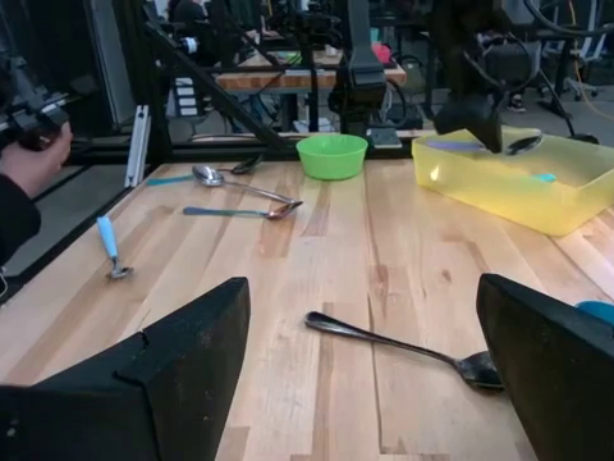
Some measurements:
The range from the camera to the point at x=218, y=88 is 72.7 centimetres.
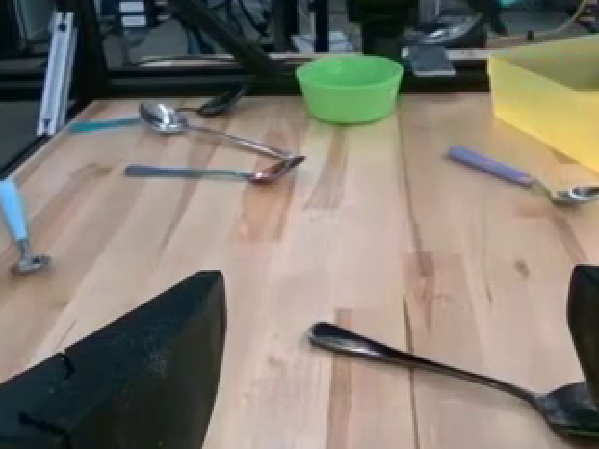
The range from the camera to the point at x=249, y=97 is 76.4 centimetres.
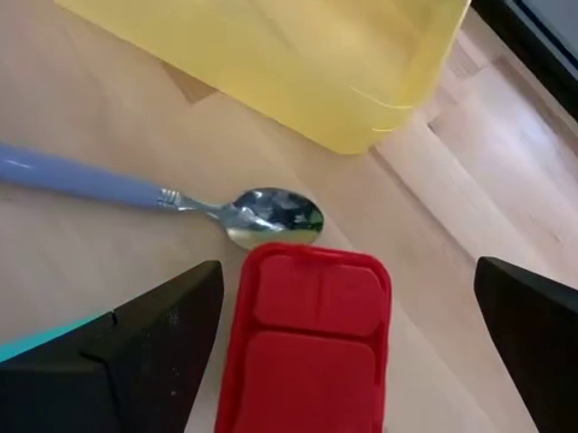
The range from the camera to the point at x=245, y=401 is 11.2 centimetres.
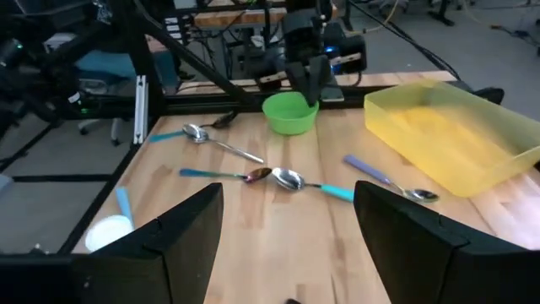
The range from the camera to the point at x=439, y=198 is 42.0 centimetres.
